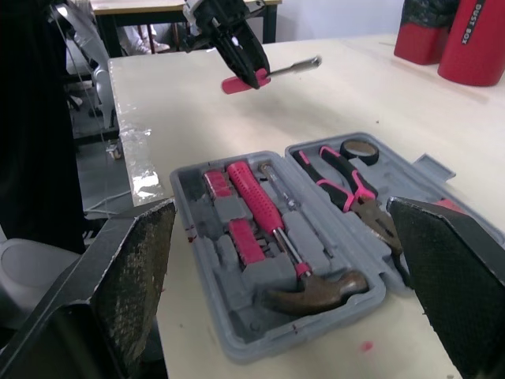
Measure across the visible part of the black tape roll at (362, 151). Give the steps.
True size: about 4.3 cm
Opposite edges: (341, 145), (378, 156)
Size in the image = sqrt((378 - 341)^2 + (156 - 145)^2) = 39 px
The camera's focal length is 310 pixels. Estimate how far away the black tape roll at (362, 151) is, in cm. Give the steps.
Distance = focal length * true size / size in the image = 310 * 4.3 / 39 = 34.2 cm
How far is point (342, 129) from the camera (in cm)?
43.2
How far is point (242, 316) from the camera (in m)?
0.205
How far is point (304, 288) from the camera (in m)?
0.213
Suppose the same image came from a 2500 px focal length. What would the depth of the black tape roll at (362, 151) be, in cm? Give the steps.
Distance = focal length * true size / size in the image = 2500 * 4.3 / 39 = 275.6 cm
